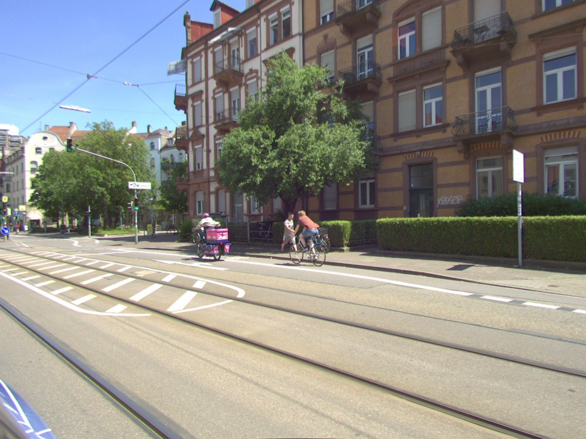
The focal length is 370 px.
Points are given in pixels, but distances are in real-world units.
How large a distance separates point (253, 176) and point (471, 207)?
9096 millimetres

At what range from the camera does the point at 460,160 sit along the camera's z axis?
16180 millimetres

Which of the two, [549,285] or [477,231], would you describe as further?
[477,231]

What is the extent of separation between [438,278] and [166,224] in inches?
2486

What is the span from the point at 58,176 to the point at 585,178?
5714 centimetres

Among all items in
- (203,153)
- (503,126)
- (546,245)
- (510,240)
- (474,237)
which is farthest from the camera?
(203,153)

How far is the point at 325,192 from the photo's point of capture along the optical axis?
21.9 m

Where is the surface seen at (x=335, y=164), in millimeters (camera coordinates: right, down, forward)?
(1780, -2222, 15041)

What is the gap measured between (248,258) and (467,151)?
34.6 feet

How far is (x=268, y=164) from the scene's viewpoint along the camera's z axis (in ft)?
52.7

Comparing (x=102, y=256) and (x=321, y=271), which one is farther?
(x=102, y=256)

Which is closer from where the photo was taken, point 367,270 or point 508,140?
point 367,270

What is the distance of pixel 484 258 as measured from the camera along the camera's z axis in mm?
10343

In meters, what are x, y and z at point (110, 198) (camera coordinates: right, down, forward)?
(-22.35, -2.57, 45.55)

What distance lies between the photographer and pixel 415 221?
39.2 feet

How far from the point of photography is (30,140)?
76.4 meters

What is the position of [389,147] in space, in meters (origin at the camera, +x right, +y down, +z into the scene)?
(4.94, -3.60, 18.62)

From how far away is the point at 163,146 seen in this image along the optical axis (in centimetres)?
7359

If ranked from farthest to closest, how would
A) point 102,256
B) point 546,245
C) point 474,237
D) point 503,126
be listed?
point 102,256
point 503,126
point 474,237
point 546,245

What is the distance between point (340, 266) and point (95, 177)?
38.9m

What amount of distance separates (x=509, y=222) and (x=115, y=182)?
41.8 m

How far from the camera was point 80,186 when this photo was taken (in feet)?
137

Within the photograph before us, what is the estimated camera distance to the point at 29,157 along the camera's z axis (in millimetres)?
76335
